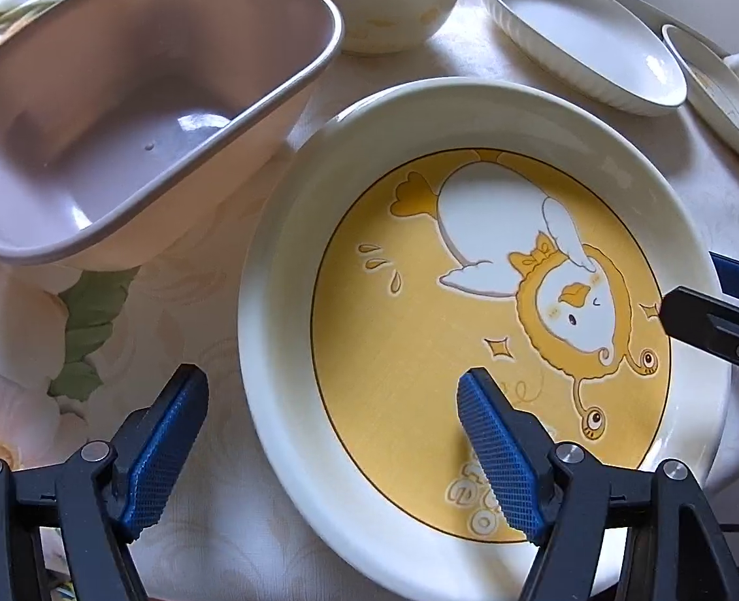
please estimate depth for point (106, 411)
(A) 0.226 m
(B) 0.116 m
(B)
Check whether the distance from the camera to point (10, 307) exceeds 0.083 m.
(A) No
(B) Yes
(B)
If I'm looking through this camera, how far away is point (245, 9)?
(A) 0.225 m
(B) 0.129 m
(B)
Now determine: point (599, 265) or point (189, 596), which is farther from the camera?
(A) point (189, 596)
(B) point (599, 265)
(B)
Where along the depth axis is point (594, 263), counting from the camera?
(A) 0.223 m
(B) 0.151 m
(B)
